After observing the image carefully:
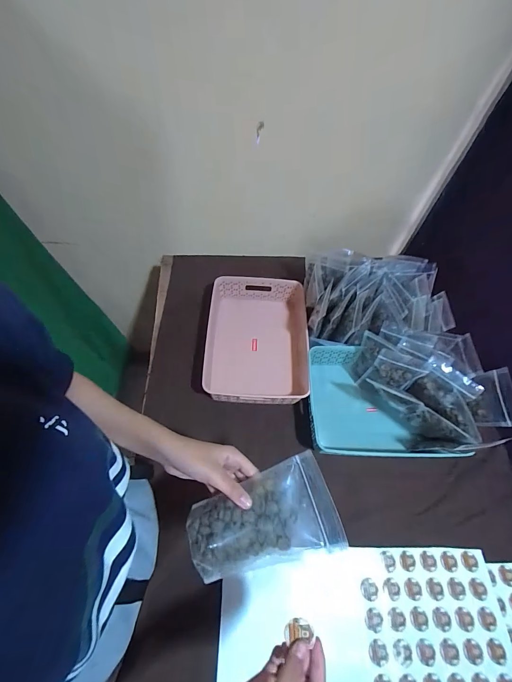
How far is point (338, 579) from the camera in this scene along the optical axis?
20.33 inches

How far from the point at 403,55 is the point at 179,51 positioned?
1.339 feet

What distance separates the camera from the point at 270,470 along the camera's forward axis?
361 millimetres

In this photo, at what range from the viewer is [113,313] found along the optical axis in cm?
128.6

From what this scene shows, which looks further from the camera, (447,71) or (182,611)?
(447,71)

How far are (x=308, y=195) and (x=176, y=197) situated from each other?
42.3 centimetres

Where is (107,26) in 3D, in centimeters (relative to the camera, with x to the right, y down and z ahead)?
(-22.3, -47.3, 44.1)

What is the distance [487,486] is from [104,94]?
1121mm

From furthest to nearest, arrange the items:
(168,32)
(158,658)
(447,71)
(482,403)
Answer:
(447,71) > (482,403) > (158,658) > (168,32)

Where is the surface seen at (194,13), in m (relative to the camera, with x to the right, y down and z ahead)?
(-0.071, -0.378, 0.339)

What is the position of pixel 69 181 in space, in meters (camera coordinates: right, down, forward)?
(-0.570, -0.488, 0.896)

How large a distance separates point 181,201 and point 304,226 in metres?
0.434

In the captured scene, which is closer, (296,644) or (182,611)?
(296,644)

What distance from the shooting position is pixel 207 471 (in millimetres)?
341

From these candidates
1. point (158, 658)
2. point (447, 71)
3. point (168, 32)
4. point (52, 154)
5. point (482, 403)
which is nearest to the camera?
point (168, 32)

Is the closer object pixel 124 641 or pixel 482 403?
pixel 124 641

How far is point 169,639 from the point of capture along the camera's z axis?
1.483 ft

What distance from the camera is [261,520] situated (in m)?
0.334

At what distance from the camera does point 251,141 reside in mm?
740

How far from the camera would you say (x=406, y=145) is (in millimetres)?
772

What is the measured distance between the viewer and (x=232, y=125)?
2.219 ft

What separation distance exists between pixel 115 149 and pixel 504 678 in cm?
131.6

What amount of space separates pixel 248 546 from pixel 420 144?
0.971 m
